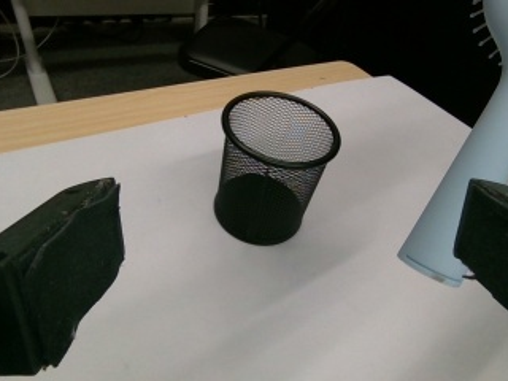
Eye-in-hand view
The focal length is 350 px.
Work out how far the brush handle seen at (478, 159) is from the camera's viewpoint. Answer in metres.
0.152 metres.

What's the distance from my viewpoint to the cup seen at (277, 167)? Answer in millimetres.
230 millimetres.

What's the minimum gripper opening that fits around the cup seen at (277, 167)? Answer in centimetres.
7.4 centimetres.

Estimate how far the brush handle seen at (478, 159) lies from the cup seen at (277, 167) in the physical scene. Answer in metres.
0.117 metres.

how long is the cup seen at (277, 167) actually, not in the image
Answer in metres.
0.130 metres.

